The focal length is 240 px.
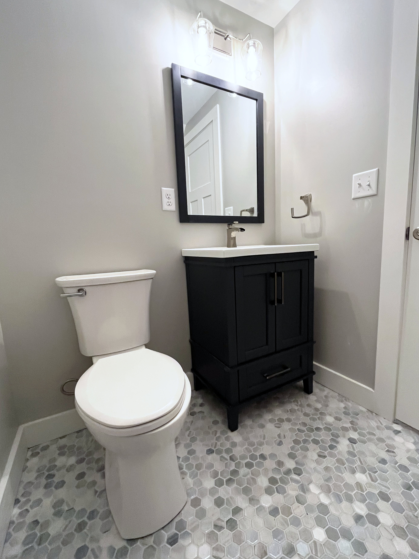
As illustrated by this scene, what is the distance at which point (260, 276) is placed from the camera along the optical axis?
1085 mm

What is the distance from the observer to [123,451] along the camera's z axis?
0.66m

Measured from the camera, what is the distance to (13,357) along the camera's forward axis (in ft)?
3.42

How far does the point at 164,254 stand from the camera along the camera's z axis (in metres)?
1.29

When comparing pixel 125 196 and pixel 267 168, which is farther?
pixel 267 168

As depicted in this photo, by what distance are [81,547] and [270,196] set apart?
1.76 metres

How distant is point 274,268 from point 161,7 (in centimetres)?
138

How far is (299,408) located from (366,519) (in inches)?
20.1

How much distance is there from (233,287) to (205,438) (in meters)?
0.69

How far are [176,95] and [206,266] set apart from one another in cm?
88

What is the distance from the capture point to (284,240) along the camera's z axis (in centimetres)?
157

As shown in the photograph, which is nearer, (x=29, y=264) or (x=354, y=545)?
(x=354, y=545)

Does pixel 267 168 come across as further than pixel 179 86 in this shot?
Yes

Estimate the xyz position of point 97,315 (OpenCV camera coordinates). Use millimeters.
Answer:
(-471, 152, 1030)

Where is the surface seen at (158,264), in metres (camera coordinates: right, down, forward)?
(-0.27, -0.08, 1.28)

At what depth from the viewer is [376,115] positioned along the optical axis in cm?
102

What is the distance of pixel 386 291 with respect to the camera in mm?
1037

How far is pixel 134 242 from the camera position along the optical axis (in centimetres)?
121

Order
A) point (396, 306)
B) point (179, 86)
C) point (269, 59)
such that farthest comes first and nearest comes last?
point (269, 59)
point (179, 86)
point (396, 306)

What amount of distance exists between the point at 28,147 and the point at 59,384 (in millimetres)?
1029

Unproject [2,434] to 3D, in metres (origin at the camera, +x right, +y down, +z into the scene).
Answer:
(-0.75, 0.56, 0.89)

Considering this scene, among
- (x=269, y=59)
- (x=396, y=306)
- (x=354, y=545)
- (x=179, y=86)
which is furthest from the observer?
(x=269, y=59)

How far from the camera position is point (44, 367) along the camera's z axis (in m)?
1.10
